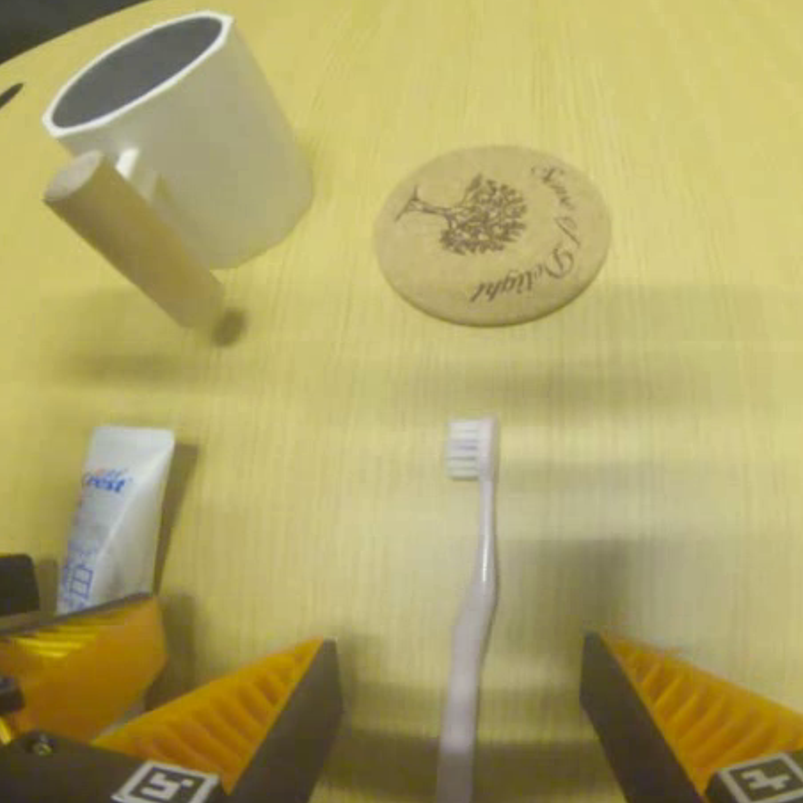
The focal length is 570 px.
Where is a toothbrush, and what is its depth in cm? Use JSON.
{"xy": [469, 452], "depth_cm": 16.0}
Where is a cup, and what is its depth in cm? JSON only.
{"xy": [169, 111], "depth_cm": 12.2}
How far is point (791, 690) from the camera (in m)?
0.126
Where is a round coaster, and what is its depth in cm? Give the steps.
Position in the image: (492, 217)
Opposite edges: (376, 249), (607, 223)
Apparent span = √((607 - 376)² + (249 - 223)²) = 232 px
Actual span ≈ 7.9 cm
Distance from the camera = focal length × actual span / apparent span = 570 × 7.9 / 232 = 19.4 cm
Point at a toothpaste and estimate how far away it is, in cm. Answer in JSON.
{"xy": [130, 452], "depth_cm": 15.2}
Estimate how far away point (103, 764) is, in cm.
6.1
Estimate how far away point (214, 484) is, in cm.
16.6
